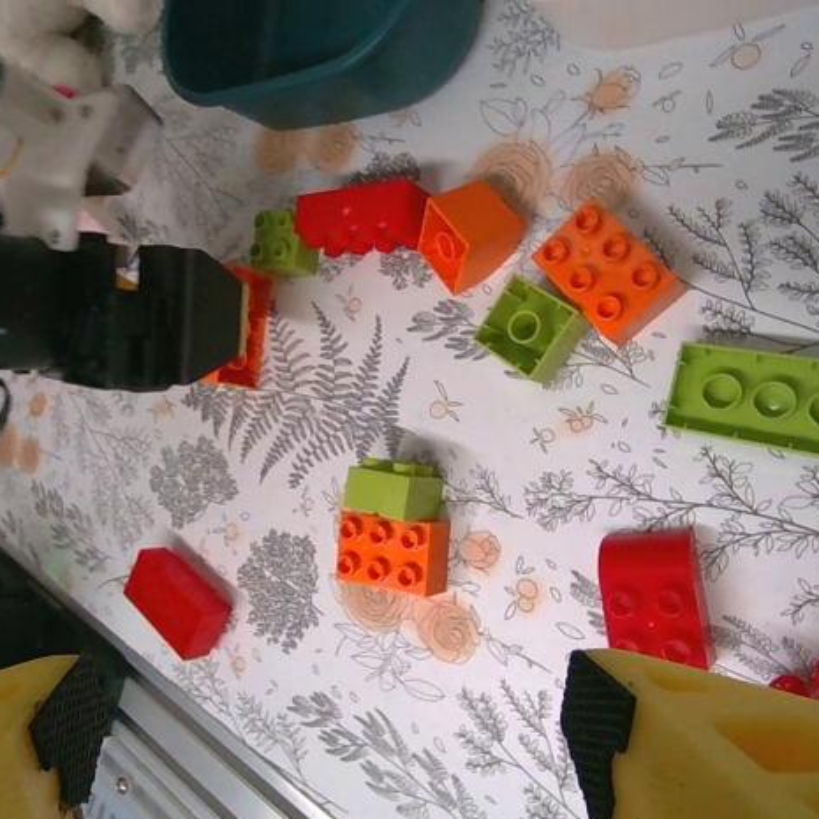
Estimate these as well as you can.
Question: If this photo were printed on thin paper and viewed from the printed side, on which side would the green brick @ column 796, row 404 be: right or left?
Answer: Right

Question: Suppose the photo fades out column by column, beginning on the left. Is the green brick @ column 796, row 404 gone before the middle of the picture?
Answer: No

